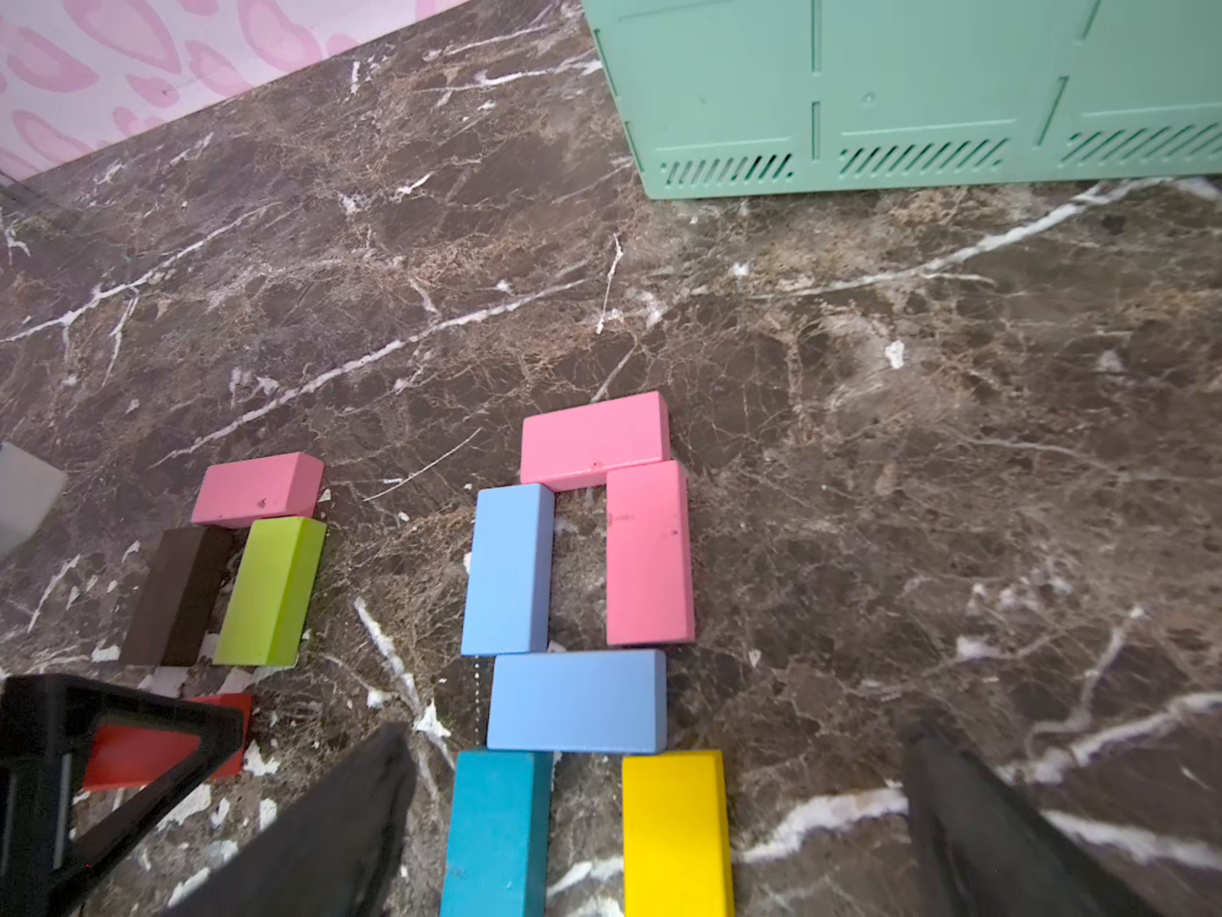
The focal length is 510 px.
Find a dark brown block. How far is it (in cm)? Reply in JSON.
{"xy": [179, 594], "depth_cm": 24.0}
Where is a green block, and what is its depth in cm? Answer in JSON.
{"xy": [260, 628], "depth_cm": 22.1}
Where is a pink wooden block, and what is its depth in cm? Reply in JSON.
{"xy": [260, 488], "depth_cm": 24.9}
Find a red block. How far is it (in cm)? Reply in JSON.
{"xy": [133, 753], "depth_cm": 20.4}
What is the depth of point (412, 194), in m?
0.323
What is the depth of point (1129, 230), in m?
0.191
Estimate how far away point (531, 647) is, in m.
0.187
